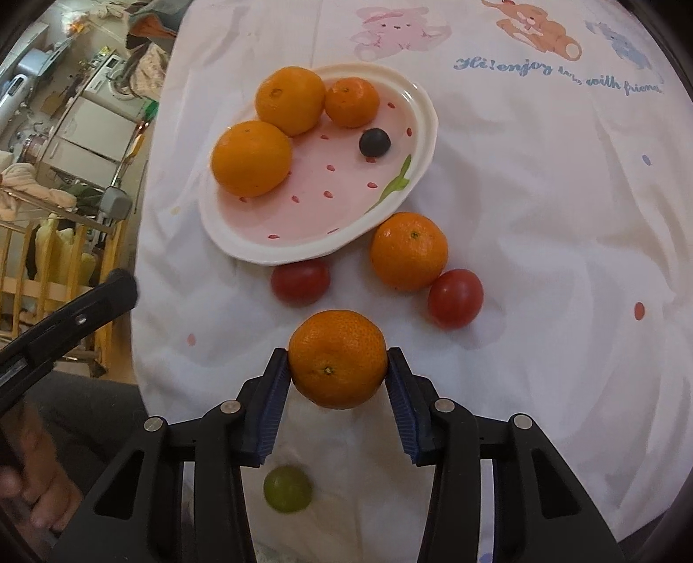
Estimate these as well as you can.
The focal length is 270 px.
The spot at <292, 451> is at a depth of 5.7 inches.
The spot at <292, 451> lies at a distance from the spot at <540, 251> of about 7.7 inches.
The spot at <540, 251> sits 5.1 inches from the camera.
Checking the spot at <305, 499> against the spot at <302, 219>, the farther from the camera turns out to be the spot at <302, 219>.
